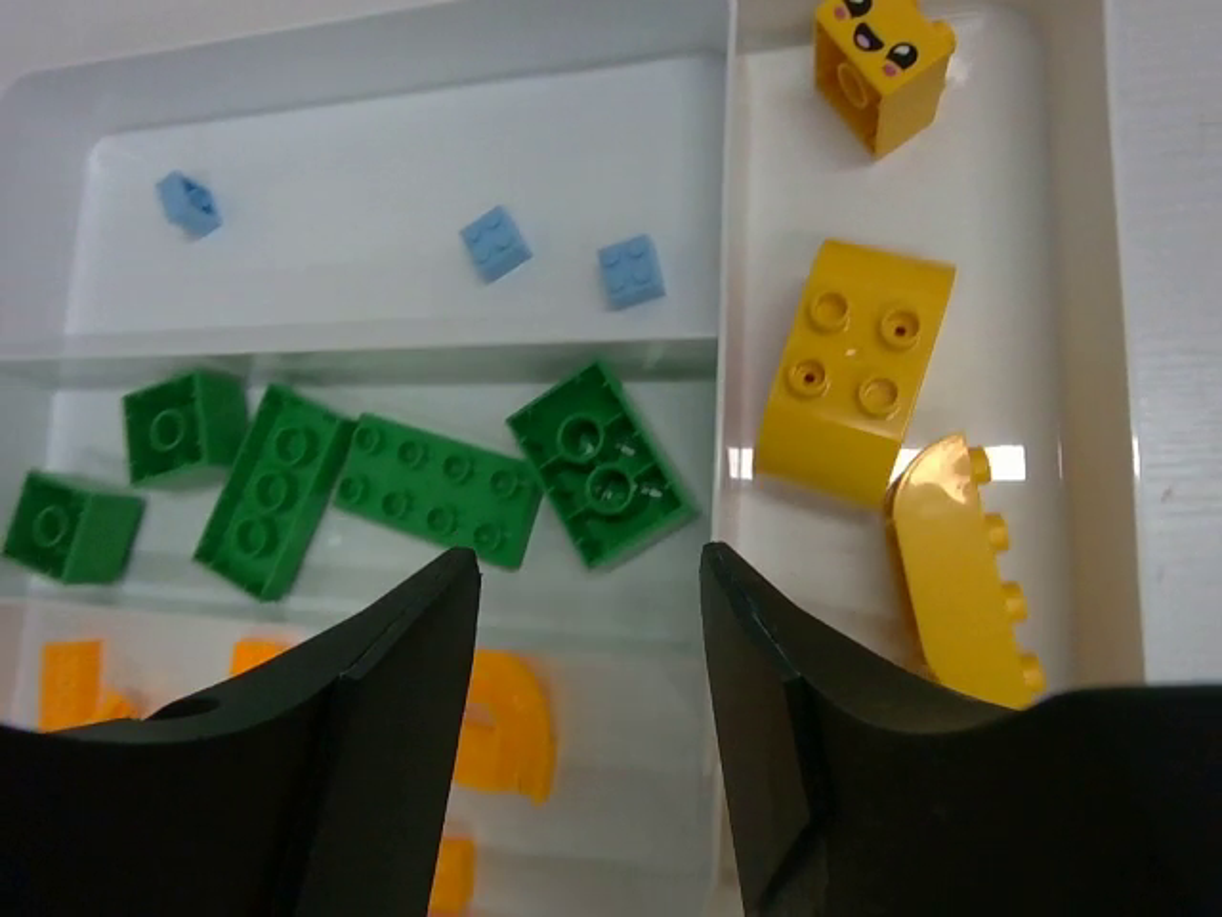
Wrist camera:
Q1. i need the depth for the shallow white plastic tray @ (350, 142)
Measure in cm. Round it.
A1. Estimated at 26 cm.

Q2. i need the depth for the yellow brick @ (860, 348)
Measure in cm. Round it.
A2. Estimated at 17 cm.

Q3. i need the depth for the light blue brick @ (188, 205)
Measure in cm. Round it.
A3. Estimated at 26 cm.

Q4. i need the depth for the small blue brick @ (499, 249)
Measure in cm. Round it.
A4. Estimated at 23 cm.

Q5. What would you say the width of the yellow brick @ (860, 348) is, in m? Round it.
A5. Just about 0.03 m.

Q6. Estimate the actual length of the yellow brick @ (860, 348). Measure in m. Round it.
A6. My estimate is 0.06 m.

